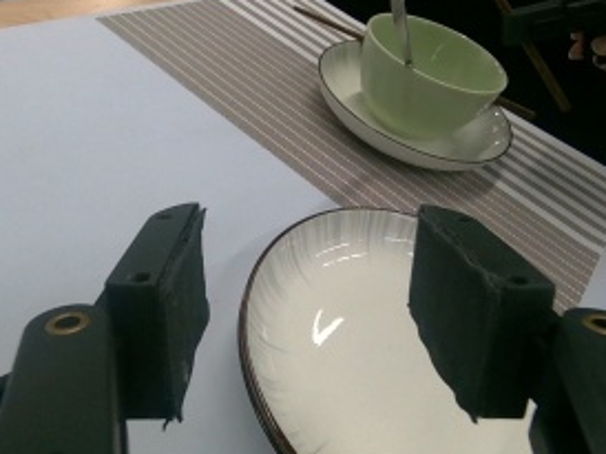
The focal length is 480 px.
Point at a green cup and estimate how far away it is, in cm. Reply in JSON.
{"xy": [425, 98], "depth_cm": 36.1}
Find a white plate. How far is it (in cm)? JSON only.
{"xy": [352, 397], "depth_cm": 22.8}
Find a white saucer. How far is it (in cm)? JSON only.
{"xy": [439, 156], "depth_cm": 36.1}
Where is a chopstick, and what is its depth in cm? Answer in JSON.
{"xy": [315, 16], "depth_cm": 53.7}
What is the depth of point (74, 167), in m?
0.296
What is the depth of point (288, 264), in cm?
25.0
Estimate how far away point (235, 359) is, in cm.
23.8
